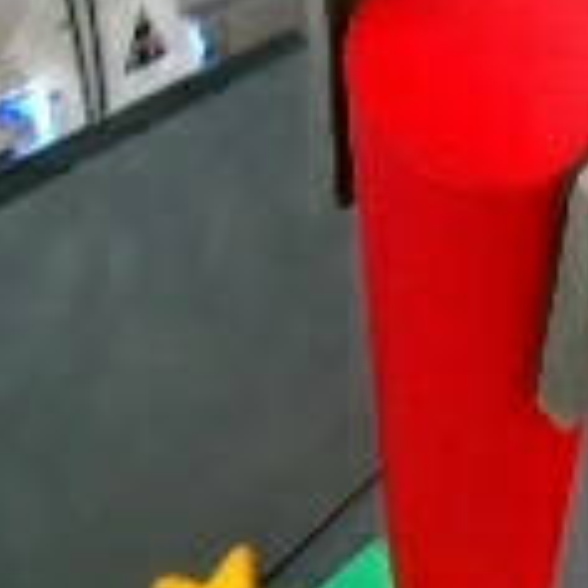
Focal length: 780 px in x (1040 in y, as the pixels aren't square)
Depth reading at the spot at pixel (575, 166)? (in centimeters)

11.1 centimetres

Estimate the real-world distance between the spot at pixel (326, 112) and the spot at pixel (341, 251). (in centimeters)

37.5 centimetres

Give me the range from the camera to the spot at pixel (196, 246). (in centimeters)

47.6 centimetres

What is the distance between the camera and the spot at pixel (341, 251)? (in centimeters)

51.9 centimetres

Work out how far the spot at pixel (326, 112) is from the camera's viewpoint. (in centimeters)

14.5 centimetres

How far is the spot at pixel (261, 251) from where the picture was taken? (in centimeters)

49.4 centimetres

